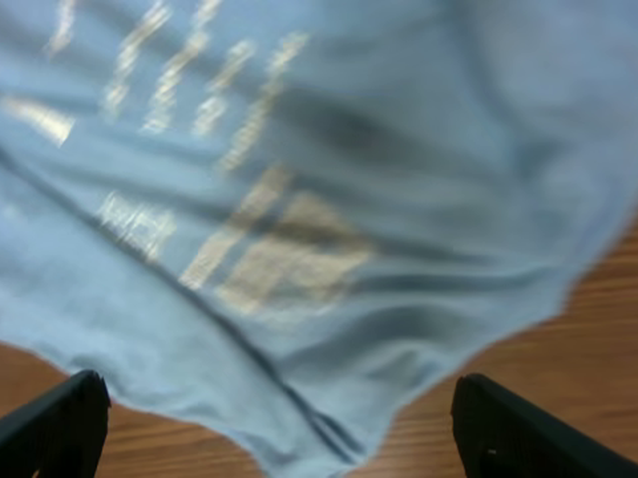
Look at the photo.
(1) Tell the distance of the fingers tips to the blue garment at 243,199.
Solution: 14.4 cm.
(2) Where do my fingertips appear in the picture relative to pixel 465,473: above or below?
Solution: Above.
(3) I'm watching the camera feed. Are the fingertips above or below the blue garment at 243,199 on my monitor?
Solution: Below.
